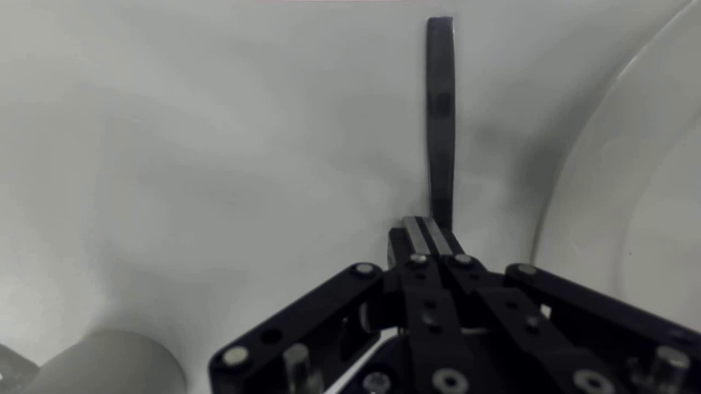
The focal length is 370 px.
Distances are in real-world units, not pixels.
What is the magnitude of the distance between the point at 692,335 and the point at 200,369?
0.627 ft

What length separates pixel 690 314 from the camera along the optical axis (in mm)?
165

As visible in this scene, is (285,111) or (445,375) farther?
(285,111)

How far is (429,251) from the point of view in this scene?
13.3 centimetres

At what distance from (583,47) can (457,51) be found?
5.0cm

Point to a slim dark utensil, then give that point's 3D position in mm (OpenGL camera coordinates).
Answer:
[440,110], at (40, 36, -155)

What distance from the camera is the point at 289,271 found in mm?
174

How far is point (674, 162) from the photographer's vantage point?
0.150 metres

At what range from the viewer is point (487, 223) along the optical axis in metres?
0.167

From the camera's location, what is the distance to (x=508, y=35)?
149 mm

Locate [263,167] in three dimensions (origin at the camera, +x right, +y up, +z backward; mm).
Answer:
(-35, 13, -163)

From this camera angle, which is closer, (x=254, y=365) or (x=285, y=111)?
(x=254, y=365)

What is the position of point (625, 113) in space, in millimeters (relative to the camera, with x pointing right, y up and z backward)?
(100, 30, -134)

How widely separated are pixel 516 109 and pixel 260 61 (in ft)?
0.352

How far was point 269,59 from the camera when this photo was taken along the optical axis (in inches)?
6.00

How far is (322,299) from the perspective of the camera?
0.345 feet

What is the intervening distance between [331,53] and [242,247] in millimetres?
93

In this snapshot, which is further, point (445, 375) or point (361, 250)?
point (361, 250)
